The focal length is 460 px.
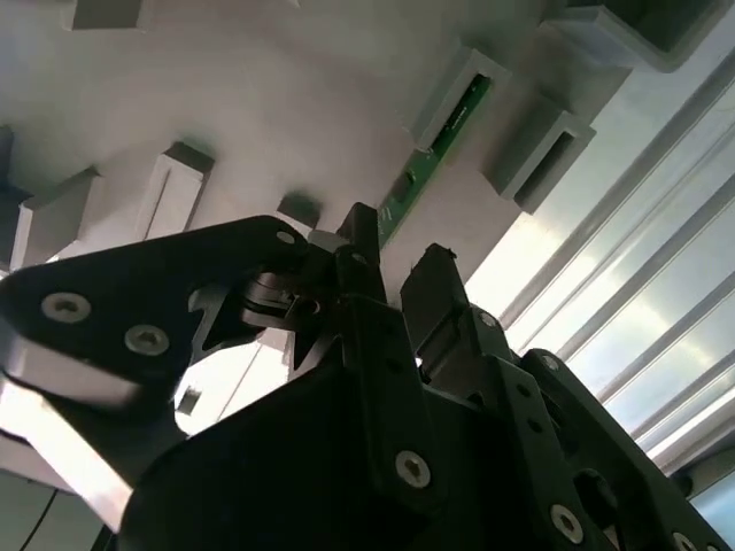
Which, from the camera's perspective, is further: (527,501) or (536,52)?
(536,52)

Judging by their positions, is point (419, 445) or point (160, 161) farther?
point (160, 161)

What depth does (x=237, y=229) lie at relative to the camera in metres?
0.108

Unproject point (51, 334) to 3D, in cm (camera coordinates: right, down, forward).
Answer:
(-4.5, 0.9, 6.4)

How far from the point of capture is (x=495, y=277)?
214mm

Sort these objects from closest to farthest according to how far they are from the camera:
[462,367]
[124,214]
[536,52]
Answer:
[462,367]
[536,52]
[124,214]

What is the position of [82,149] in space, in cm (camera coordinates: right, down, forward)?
(-11.1, -4.8, 17.7)

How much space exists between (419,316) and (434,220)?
6.2cm

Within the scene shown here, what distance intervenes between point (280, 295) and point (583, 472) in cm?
7.7

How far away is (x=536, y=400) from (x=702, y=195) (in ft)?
0.522

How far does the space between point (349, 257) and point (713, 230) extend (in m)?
0.180

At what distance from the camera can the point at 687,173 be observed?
0.188 meters

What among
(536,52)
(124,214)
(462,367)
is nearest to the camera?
(462,367)

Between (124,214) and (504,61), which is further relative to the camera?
(124,214)

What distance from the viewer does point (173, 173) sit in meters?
0.171

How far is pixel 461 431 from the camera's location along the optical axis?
0.086 m

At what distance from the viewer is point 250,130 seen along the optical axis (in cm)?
17.2

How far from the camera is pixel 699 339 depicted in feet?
0.759

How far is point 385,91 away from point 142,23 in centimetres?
8.7

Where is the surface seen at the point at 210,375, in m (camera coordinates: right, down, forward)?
(-0.085, 0.057, 0.248)

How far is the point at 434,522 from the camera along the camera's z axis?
6.0 cm

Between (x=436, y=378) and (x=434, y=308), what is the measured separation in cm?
2.2

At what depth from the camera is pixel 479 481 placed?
0.077m
